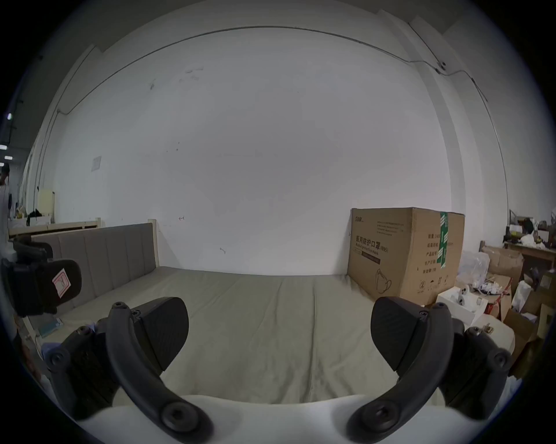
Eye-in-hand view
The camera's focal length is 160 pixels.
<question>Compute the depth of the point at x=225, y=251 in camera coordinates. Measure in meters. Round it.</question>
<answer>1.12 m.</answer>
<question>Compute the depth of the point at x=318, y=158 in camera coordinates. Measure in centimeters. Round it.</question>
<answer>110 cm.</answer>
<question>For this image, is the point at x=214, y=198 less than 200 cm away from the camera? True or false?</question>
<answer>True.</answer>
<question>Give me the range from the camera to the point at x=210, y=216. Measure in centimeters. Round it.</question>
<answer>110 cm.</answer>
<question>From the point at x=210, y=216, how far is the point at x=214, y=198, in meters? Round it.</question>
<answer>0.13 m.</answer>
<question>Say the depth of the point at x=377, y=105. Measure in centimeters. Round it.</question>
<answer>106 cm.</answer>
